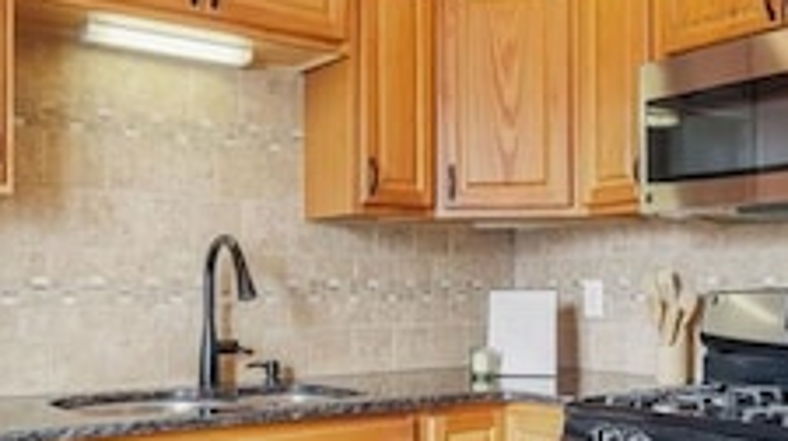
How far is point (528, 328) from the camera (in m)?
3.20
